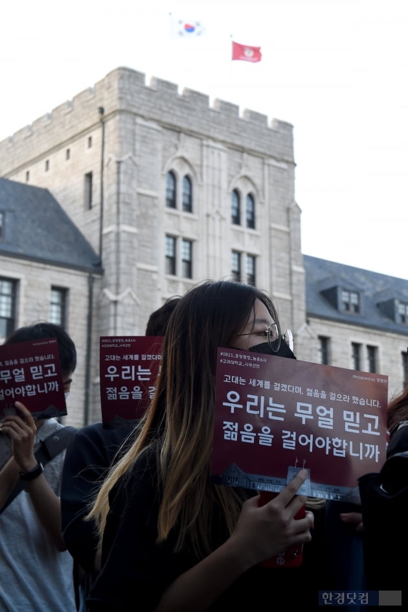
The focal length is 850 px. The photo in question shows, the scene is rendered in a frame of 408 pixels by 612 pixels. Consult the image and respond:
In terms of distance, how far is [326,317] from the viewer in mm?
35469

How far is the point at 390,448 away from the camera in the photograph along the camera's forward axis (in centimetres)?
254

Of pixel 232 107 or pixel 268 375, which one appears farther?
pixel 232 107

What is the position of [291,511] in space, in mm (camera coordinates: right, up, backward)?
(214, -505, -2084)

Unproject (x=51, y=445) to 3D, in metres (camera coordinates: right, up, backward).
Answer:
(-0.79, -0.72, -4.40)

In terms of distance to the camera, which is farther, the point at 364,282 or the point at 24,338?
the point at 364,282

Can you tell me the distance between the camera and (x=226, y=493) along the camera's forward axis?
2311mm

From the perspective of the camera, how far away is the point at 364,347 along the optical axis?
1458 inches

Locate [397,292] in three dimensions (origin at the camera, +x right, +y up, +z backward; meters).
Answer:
(9.34, 0.67, -41.03)

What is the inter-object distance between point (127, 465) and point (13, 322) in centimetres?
2553

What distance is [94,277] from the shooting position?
96.3ft

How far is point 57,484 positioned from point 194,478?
223 cm

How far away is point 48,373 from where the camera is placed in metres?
4.19

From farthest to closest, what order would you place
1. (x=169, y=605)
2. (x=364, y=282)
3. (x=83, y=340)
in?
1. (x=364, y=282)
2. (x=83, y=340)
3. (x=169, y=605)

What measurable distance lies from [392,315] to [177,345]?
37.6m

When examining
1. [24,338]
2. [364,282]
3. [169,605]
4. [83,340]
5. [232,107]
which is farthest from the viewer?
[364,282]

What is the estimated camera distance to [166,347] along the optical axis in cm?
260

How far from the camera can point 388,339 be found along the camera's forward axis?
3794 cm

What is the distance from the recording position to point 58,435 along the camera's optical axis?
176 inches

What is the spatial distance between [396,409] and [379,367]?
3488 centimetres

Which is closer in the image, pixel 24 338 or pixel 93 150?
pixel 24 338

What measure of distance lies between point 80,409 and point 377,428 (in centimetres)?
2600

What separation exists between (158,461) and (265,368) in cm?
41
